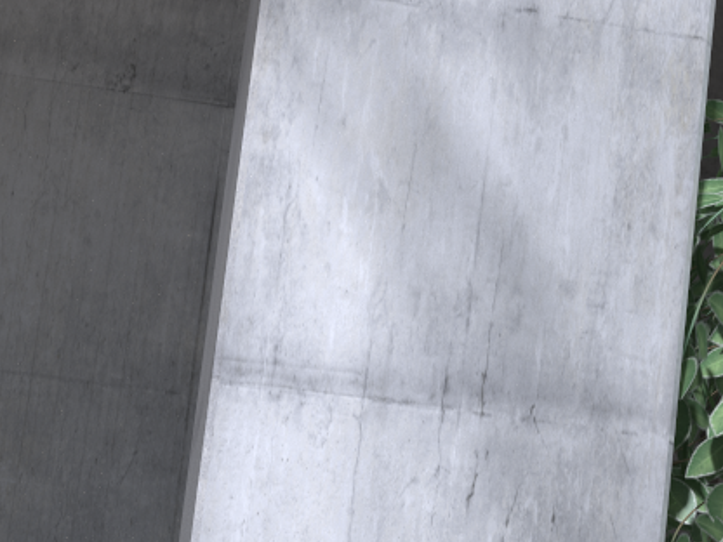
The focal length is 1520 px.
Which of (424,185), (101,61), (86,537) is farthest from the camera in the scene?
(101,61)

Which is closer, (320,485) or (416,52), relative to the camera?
(320,485)

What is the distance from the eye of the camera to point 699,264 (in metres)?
1.67

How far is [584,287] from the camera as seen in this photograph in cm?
138

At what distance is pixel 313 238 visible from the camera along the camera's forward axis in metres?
1.35

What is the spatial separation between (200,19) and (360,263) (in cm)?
384

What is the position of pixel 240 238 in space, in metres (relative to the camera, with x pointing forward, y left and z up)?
(1.34, 0.11, 0.03)

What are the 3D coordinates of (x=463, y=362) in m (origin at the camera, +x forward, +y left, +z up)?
(1.34, -0.09, -0.08)

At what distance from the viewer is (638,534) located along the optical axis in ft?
4.35

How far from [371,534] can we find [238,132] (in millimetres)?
458

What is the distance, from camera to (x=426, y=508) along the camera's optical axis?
1.30 meters

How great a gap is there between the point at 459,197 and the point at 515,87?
11cm

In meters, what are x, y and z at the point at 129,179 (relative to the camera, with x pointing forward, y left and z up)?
(4.90, 0.74, 0.29)

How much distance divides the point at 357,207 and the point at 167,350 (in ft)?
11.4

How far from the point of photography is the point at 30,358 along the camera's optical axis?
4694mm

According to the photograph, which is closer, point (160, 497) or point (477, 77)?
point (477, 77)

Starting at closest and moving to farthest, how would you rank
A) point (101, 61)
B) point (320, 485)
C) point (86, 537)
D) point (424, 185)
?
point (320, 485)
point (424, 185)
point (86, 537)
point (101, 61)

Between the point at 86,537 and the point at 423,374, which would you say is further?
the point at 86,537

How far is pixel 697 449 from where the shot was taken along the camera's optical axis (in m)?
1.45

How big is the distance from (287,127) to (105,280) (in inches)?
138

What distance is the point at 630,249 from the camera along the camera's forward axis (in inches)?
54.9

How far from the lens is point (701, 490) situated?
5.33ft

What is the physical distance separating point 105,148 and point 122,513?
3.82ft
